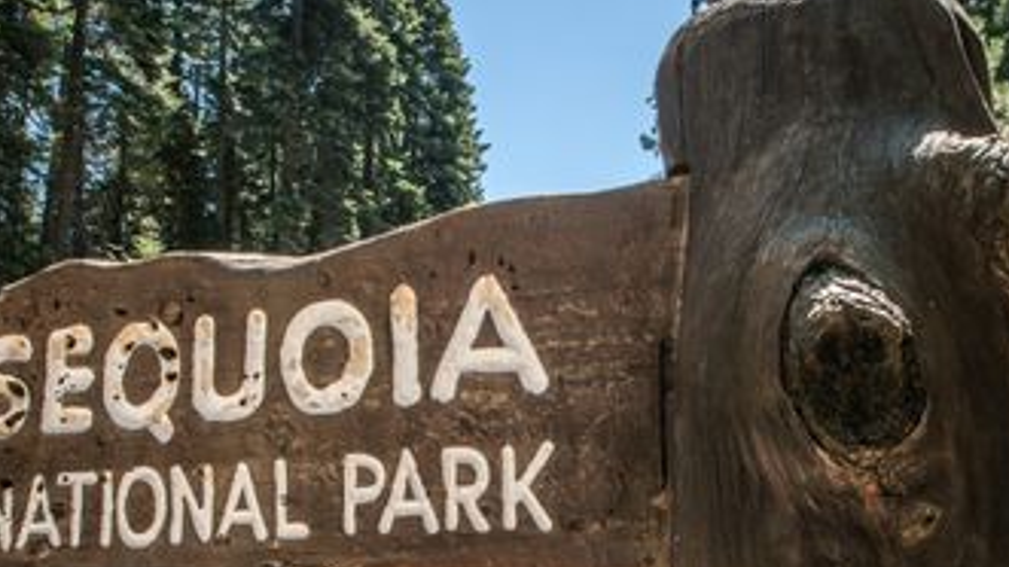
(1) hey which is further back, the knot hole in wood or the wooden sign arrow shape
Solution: The wooden sign arrow shape.
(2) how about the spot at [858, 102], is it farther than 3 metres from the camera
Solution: No.
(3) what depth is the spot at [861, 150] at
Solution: 1.78 metres.
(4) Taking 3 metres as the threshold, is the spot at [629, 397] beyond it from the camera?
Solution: No.
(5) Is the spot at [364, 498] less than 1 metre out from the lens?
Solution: No.
